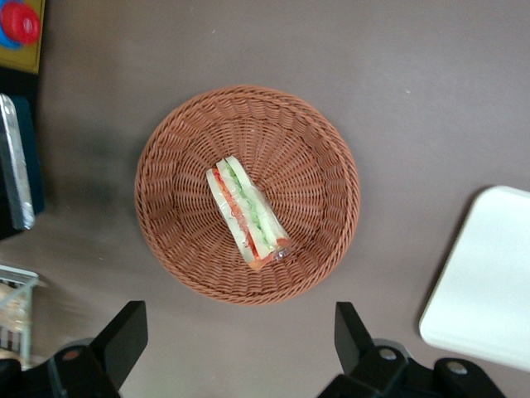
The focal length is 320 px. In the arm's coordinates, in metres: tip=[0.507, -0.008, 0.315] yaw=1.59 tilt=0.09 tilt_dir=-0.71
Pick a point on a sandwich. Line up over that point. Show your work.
Sandwich: pixel (262, 240)
Spot straight below the gripper: (269, 192)
Gap right in the image ≈ -0.005 m
Gap up in the image ≈ -0.034 m
Image right, in the arm's axes = (cos(yaw), sin(yaw)) = (cos(1.59), sin(1.59)) = (-0.019, 1.000)
Image up, in the arm's axes = (-sin(yaw), cos(yaw)) = (-1.000, -0.019)
Move = gap right × image right + gap up × image up = -0.005 × (-0.019, 1.000) + (-0.034) × (-1.000, -0.019) = (0.034, -0.004) m
New position = tip + move = (0.507, -0.008) + (0.034, -0.004) = (0.541, -0.012) m
Length of the move = √(0.034² + (-0.004)²) = 0.034 m
Lined up already (within 0.02 m)? 0.034 ≥ 0.02, so no
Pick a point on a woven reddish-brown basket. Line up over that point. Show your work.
Woven reddish-brown basket: pixel (291, 152)
Spot straight below the gripper: (269, 192)
Gap right in the image ≈ 0.030 m
Gap up in the image ≈ 0.053 m
Image right, in the arm's axes = (cos(yaw), sin(yaw)) = (cos(1.59), sin(1.59)) = (-0.019, 1.000)
Image up, in the arm's axes = (-sin(yaw), cos(yaw)) = (-1.000, -0.019)
Move = gap right × image right + gap up × image up = 0.030 × (-0.019, 1.000) + 0.053 × (-1.000, -0.019) = (-0.054, 0.029) m
New position = tip + move = (0.507, -0.008) + (-0.054, 0.029) = (0.453, 0.021) m
Length of the move = √((-0.054)² + 0.029²) = 0.061 m
Lined up already (within 0.02 m)? 0.061 ≥ 0.02, so no
